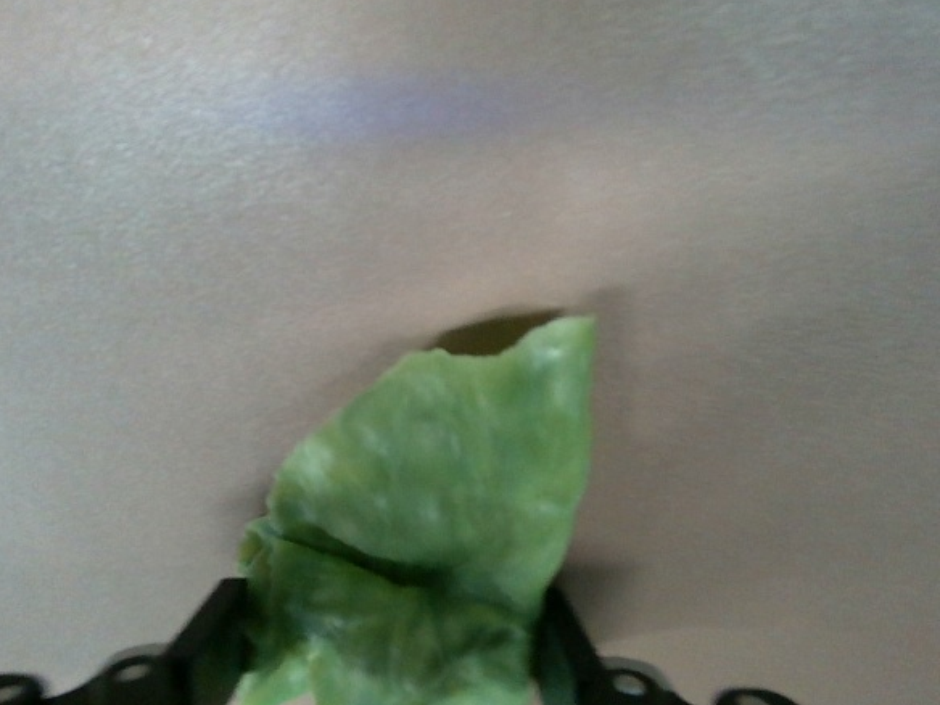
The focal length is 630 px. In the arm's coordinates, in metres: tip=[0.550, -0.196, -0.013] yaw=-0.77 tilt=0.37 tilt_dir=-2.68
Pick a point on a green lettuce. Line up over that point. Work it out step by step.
Green lettuce: pixel (432, 509)
Where the gripper would land: (390, 624)
Error right in the picture ≈ 0.015 m
Error up in the picture ≈ 0.056 m
Picture right, in the arm's axes = (cos(yaw), sin(yaw)) = (cos(-0.77), sin(-0.77)) = (0.718, -0.696)
Picture up, in the arm's axes = (-sin(yaw), cos(yaw)) = (0.696, 0.718)
Move = error right × picture right + error up × picture up = 0.015 × (0.718, -0.696) + 0.056 × (0.696, 0.718) = (0.050, 0.030) m
New position = tip + move = (0.550, -0.196) + (0.050, 0.030) = (0.600, -0.166) m
Distance to move = √(0.050² + 0.030²) = 0.058 m
Lined up before the move (within 0.02 m)? 0.058 ≥ 0.02, so no
